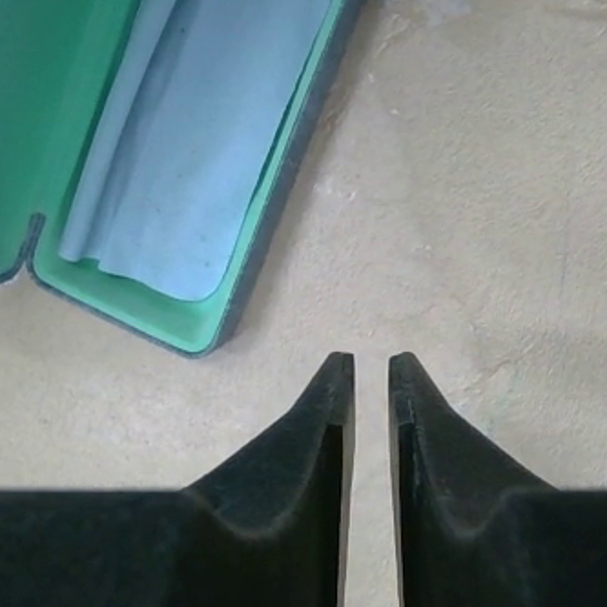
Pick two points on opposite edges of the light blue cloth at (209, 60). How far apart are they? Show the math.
True size ≈ 4.8 cm
Edges: (133, 30), (292, 94)
Size in pixels = √((292 - 133)² + (94 - 30)²) = 171 px
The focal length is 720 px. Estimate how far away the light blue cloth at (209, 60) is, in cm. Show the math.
Distance = focal length · true size / size in pixels = 720 · 4.8 / 171 = 20.2 cm
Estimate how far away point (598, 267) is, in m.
0.203
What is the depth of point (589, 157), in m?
0.201
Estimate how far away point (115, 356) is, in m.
0.235
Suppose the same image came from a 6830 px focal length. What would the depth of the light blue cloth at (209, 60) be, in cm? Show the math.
Distance = focal length · true size / size in pixels = 6830 · 4.8 / 171 = 191.7 cm
